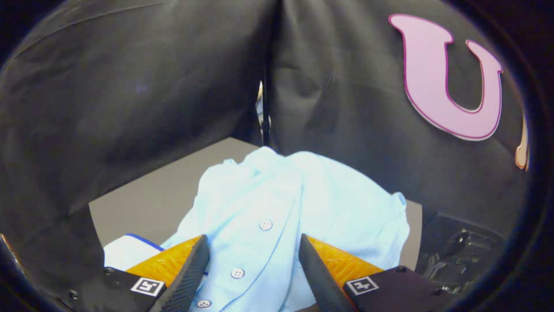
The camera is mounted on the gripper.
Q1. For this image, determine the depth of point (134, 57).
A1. The distance between the lens and point (134, 57) is 189mm.

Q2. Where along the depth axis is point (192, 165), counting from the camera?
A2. The distance between the lens and point (192, 165) is 316mm.

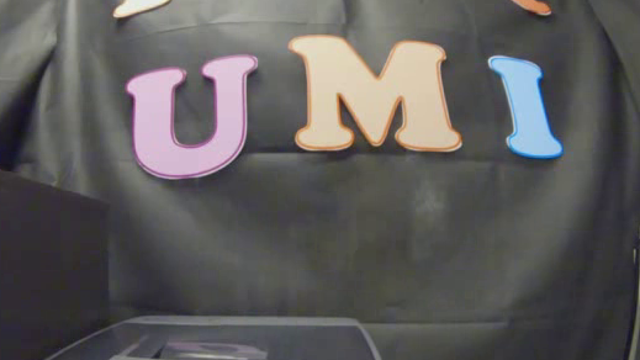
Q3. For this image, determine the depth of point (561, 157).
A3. The distance between the lens and point (561, 157) is 766mm.

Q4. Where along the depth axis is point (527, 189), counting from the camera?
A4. The distance between the lens and point (527, 189) is 749mm.

